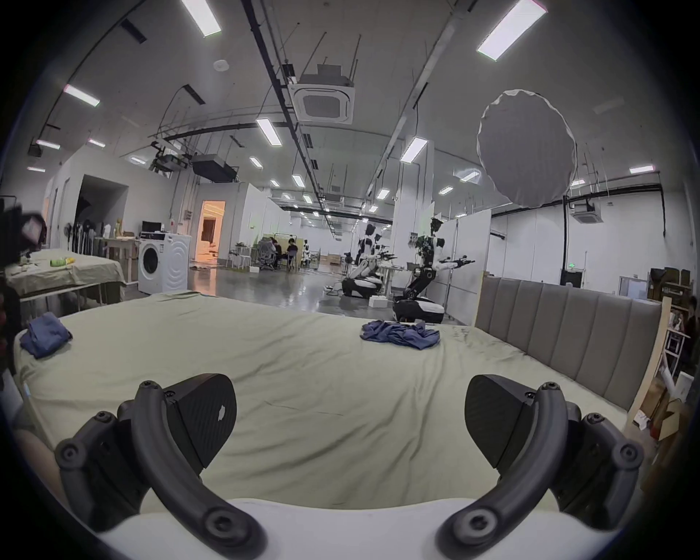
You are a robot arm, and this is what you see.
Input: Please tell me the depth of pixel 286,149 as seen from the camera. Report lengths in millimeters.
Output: The depth is 6335 millimeters.
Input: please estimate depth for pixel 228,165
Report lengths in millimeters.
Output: It's about 5718 millimeters away.
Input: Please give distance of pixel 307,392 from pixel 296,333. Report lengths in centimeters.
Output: About 37.6 centimeters apart.
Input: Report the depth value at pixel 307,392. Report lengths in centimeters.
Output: I'd say 42.4 centimeters.
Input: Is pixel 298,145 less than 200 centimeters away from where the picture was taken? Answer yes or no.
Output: no
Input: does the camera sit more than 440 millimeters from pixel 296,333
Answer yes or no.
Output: yes
